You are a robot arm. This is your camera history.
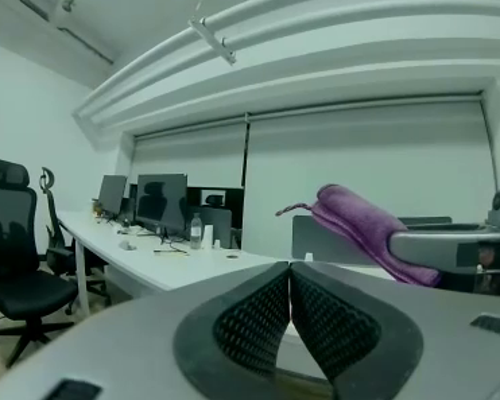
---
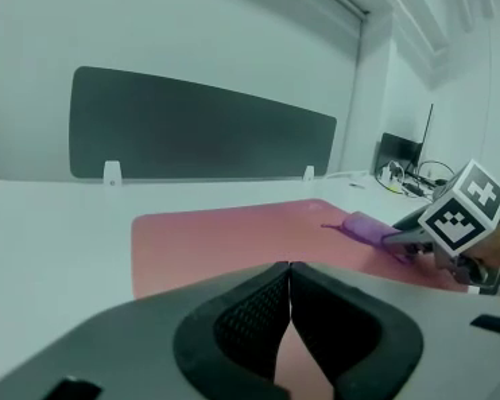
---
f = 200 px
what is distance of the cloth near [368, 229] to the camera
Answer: 12.9 inches
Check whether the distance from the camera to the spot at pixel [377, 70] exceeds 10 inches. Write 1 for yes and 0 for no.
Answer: 1
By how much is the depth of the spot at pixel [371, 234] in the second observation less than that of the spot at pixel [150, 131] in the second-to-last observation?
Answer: 74.5 inches
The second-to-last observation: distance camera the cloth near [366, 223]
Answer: 6.5 inches
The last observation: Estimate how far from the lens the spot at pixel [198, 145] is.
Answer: 19.3 inches
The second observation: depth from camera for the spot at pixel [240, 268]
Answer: 10.1 inches
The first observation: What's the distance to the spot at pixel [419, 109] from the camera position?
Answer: 37.0 inches
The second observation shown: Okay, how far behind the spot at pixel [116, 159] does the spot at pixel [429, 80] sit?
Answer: 29.1 inches
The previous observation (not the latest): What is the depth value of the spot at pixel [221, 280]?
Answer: 3.8 inches
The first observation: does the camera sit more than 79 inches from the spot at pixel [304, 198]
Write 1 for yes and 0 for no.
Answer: 0
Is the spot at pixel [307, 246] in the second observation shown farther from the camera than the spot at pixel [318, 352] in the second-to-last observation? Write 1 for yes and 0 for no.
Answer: 1
